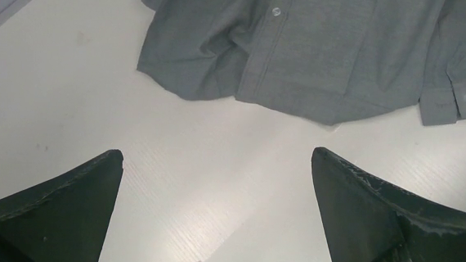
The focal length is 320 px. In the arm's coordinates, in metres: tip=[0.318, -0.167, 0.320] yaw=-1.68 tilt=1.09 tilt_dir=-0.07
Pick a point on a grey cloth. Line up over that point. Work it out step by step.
Grey cloth: at (310, 10)
Spot straight below the gripper: (242, 175)
Offset right in the image: about 0.094 m
Offset up in the image: about 0.209 m
Image right, in the arm's axes = (cos(yaw), sin(yaw)) = (cos(-1.68), sin(-1.68)) = (-0.109, -0.994)
Image up, in the arm's axes = (-sin(yaw), cos(yaw)) = (0.994, -0.109)
Move = offset right * image right + offset up * image up = 0.094 * (-0.109, -0.994) + 0.209 * (0.994, -0.109) = (0.197, -0.116) m
Target = tip + move = (0.318, -0.167) + (0.197, -0.116) = (0.515, -0.283) m
Distance to move = sqrt(0.197^2 + (-0.116)^2) = 0.229 m
Lined up before the move (within 0.02 m)? 0.229 >= 0.02, so no
